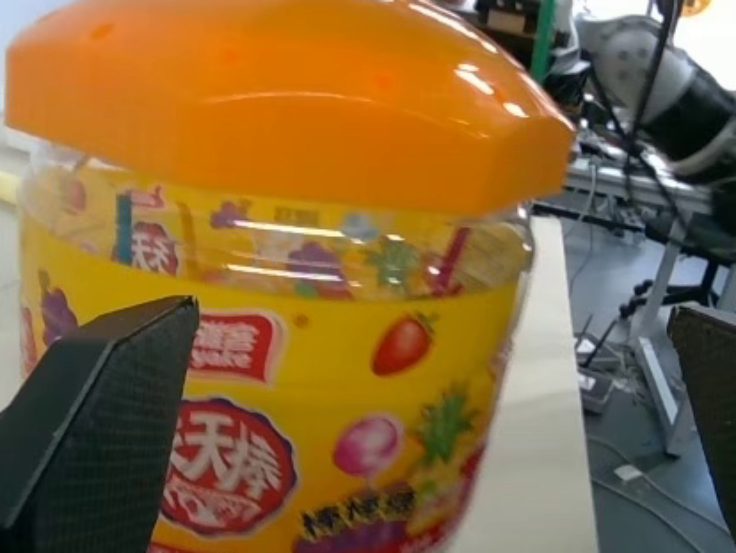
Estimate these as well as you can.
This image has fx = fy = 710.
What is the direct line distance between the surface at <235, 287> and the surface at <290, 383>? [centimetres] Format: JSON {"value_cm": 2.0}
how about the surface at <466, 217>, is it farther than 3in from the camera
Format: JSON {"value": true}
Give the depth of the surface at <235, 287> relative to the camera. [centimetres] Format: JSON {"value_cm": 12.2}
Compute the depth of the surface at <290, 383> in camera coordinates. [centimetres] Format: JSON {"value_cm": 12.7}
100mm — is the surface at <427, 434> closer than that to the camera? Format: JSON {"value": false}
